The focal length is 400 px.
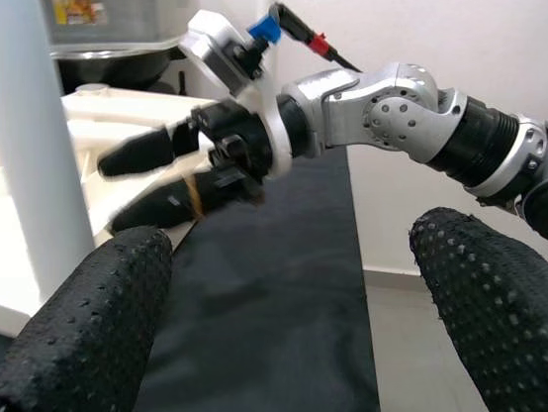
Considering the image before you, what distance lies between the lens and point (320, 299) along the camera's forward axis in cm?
36.9

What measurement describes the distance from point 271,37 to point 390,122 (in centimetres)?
9.8

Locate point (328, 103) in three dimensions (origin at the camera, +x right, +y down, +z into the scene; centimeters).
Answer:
(3.8, -7.1, 27.7)

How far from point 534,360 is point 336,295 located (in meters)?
0.316

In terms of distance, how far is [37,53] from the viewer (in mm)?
188

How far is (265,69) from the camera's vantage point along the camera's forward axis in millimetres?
249

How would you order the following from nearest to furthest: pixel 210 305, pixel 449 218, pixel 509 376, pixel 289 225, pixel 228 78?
1. pixel 509 376
2. pixel 449 218
3. pixel 228 78
4. pixel 210 305
5. pixel 289 225

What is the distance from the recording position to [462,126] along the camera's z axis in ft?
0.888

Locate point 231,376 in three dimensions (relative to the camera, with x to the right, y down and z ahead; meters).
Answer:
(-0.031, 0.124, 0.292)

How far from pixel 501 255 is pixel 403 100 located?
0.208m

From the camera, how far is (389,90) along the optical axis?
0.876ft

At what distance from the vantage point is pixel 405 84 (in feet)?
0.862

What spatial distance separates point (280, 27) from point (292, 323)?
0.231m

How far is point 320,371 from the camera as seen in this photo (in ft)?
0.997

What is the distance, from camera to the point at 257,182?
11.14 inches

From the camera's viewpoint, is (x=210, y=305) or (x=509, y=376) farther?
(x=210, y=305)

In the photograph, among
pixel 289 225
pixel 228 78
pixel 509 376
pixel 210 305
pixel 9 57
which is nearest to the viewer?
pixel 509 376

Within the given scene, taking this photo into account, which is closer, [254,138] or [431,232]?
[431,232]

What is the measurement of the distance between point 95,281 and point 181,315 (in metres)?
0.280

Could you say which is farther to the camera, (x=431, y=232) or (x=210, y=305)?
(x=210, y=305)

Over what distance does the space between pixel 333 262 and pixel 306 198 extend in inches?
4.86

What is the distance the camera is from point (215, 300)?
353 millimetres

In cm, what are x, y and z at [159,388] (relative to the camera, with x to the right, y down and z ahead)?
(-8.0, 12.7, 27.9)
